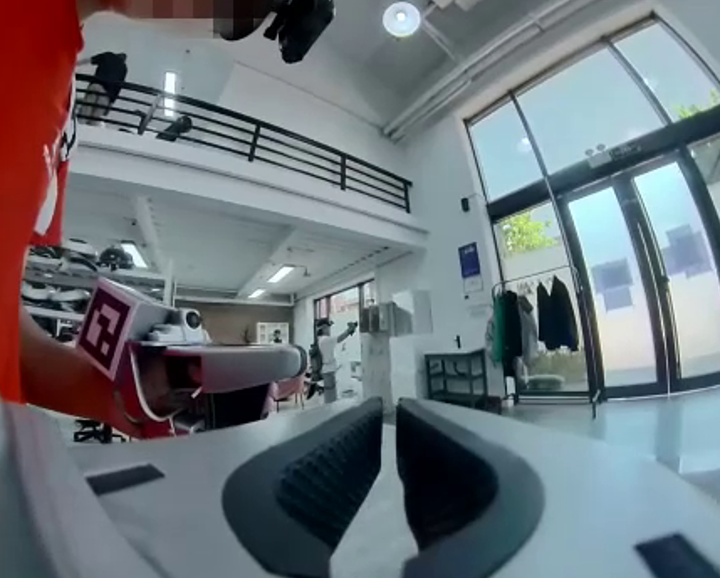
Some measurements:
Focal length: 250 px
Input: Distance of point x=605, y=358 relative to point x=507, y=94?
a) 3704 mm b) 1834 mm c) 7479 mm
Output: a
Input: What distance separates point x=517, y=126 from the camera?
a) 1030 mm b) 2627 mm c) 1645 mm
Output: b
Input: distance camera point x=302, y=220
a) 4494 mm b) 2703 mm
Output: b
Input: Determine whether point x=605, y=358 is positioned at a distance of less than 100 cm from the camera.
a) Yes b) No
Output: b
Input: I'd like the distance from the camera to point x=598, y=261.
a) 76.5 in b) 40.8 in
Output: a
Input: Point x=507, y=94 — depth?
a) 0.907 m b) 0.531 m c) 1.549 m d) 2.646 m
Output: d
